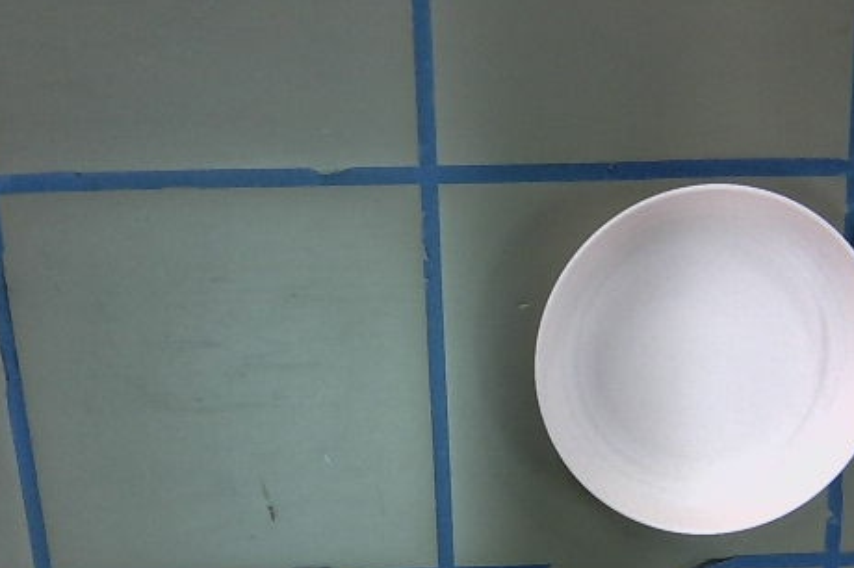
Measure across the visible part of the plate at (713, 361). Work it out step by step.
Actual span: about 19.7 cm
Edges: (711, 184), (711, 535)
Span in pixels = 535 - 184 = 351 px
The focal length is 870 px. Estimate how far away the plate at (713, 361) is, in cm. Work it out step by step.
Distance = focal length * actual span / span in pixels = 870 * 19.7 / 351 = 48.8 cm
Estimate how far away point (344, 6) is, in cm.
44.9
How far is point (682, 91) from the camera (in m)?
0.468
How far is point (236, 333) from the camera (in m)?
0.484
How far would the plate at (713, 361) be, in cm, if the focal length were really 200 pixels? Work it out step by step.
Distance = focal length * actual span / span in pixels = 200 * 19.7 / 351 = 11.2 cm
